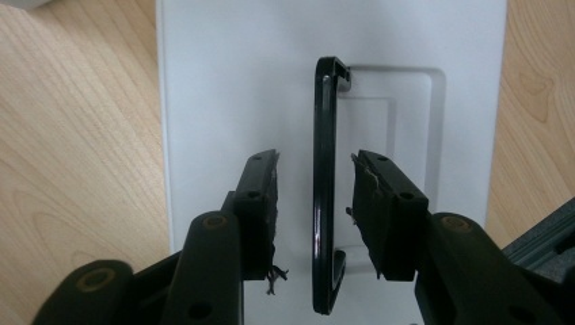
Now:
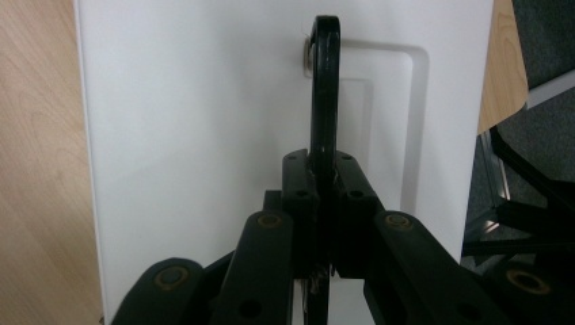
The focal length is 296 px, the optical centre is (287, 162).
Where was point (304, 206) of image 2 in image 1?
on the gripper
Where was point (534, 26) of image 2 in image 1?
out of view
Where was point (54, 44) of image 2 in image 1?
[40, 120]
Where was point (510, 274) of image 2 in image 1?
on the gripper
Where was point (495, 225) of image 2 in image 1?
out of view
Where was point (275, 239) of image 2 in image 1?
on the gripper
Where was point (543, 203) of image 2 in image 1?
out of view
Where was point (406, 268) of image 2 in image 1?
on the gripper
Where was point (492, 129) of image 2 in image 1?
out of view
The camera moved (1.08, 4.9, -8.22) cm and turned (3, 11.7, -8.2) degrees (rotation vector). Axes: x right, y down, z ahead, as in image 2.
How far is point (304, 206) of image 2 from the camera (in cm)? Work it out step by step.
In image 1: it moves with the camera, so can't triangulate
Depth by eye: about 7.8 cm
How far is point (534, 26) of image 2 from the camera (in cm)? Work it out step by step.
In image 1: out of view, so can't triangulate
Depth by eye: about 115.5 cm
